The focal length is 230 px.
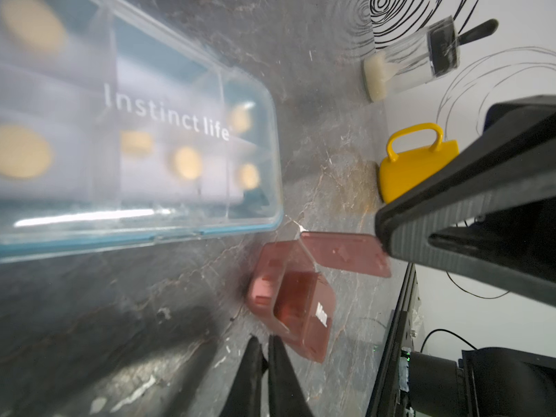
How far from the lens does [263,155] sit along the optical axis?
0.382 feet

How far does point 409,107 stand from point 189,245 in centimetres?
56.6

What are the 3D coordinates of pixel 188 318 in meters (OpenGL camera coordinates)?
(-0.035, -0.040, -0.088)

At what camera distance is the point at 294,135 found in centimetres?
17.4

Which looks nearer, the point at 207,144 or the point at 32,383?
the point at 32,383

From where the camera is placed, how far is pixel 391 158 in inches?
13.90

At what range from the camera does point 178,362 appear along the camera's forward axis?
0.08m

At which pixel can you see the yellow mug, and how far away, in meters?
(408, 165), 0.341 meters

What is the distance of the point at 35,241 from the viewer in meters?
0.05

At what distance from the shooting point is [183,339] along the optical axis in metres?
0.09

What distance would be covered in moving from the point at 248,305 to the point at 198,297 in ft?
0.09

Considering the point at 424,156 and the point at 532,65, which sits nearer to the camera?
the point at 424,156

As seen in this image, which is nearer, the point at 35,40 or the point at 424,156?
the point at 35,40

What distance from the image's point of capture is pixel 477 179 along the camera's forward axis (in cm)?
9.1

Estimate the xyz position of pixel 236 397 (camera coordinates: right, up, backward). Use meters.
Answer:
(-0.011, -0.047, -0.061)

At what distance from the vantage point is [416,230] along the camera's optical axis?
0.308 feet

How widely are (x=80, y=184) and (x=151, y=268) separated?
33mm

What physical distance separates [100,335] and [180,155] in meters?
0.06
